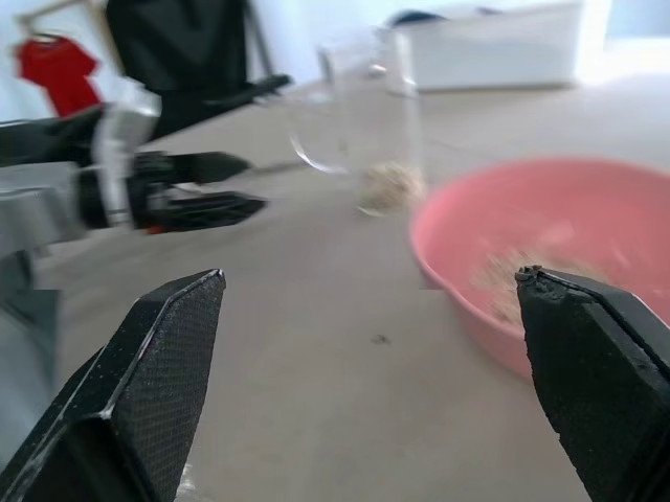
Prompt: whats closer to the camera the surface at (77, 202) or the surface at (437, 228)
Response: the surface at (437, 228)

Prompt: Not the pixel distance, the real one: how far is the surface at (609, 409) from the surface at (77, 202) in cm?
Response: 31.9 centimetres

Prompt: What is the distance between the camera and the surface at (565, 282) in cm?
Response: 8.0 centimetres

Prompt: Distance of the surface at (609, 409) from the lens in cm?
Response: 6.6 centimetres

